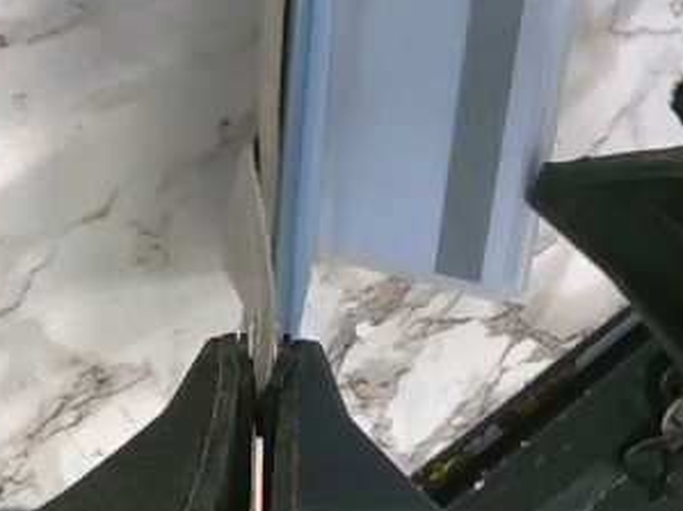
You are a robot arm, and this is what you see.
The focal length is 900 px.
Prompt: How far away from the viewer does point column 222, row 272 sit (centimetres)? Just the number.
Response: 25.4

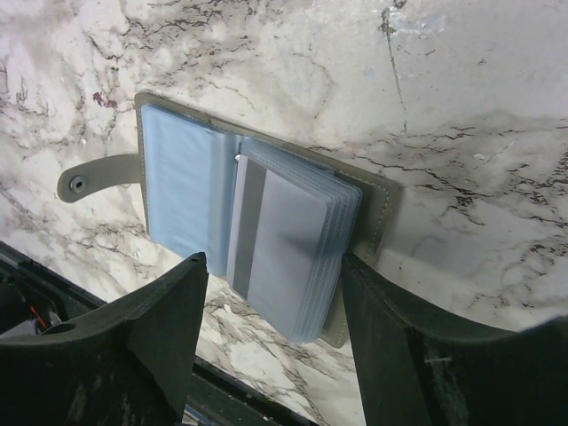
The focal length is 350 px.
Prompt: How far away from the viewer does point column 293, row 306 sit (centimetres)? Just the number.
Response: 17.4

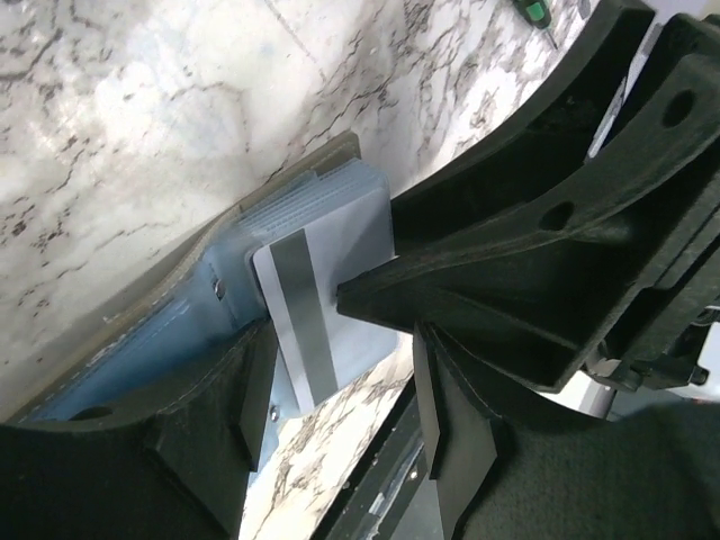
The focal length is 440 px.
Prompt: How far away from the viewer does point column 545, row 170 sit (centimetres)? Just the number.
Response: 15.6

